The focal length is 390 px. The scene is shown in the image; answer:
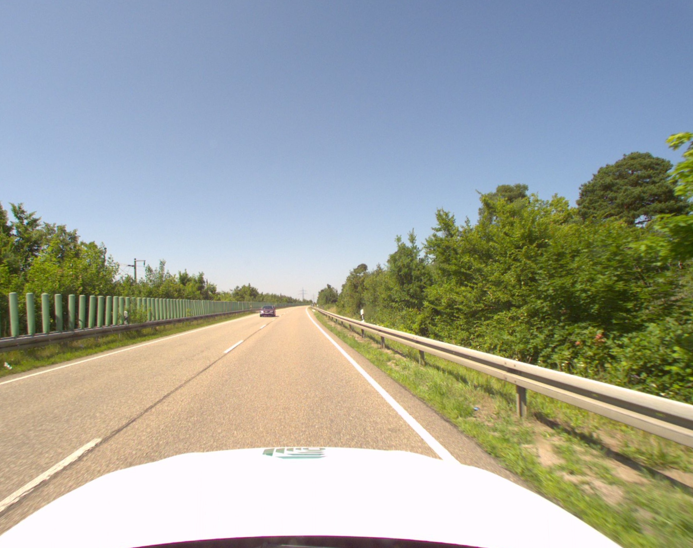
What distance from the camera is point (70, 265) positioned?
18.2 meters

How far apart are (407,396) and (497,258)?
844 centimetres

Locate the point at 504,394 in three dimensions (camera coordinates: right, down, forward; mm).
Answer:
(2286, 1784, 6057)

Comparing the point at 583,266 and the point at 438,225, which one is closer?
the point at 583,266

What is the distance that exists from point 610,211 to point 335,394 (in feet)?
31.9

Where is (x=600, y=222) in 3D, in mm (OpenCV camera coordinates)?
(6856, -1333, 11972)

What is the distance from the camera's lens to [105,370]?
26.8 ft

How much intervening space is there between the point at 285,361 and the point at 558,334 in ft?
21.2

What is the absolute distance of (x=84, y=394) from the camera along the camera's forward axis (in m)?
6.00

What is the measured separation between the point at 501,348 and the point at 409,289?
9.85m

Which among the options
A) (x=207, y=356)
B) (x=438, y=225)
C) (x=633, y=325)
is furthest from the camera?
(x=438, y=225)

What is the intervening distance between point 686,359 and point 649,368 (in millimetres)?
1012

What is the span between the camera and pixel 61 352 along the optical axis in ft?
34.8

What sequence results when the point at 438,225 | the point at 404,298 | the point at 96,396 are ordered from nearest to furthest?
1. the point at 96,396
2. the point at 438,225
3. the point at 404,298

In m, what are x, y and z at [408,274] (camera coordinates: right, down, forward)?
(3.22, 0.11, 21.91)

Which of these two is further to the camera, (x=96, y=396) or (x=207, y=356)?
(x=207, y=356)

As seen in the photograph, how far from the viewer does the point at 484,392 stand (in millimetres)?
6510

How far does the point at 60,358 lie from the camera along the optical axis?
967 centimetres

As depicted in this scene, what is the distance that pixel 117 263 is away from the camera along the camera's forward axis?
22047 mm

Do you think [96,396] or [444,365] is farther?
[444,365]

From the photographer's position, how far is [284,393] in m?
6.33

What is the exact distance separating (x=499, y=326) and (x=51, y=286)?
17.9m

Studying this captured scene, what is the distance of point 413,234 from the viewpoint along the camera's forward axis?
22.0m
